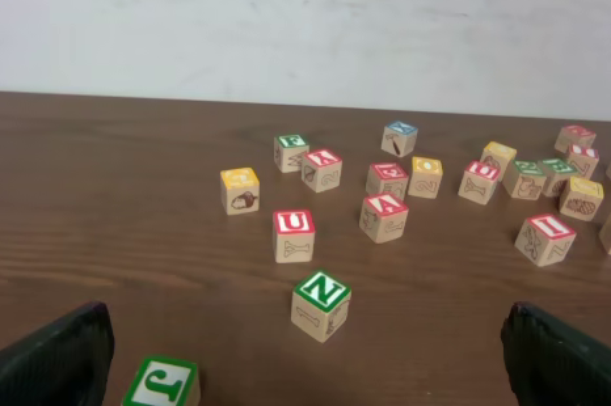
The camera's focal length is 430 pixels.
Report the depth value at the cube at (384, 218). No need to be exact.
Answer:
36 cm, roughly.
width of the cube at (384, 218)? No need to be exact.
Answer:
It's about 4 cm across.
